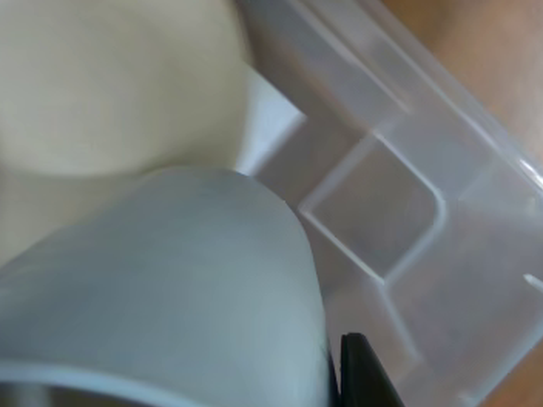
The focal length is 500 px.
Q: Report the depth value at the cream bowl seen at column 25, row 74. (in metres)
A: 0.293 metres.
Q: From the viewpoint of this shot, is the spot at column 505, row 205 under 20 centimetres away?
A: Nope.
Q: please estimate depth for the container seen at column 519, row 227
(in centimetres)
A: 32.4 centimetres.
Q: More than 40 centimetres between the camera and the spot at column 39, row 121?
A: Nope.
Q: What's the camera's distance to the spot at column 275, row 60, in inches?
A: 12.4 inches.
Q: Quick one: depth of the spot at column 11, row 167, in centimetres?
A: 30.3 centimetres.
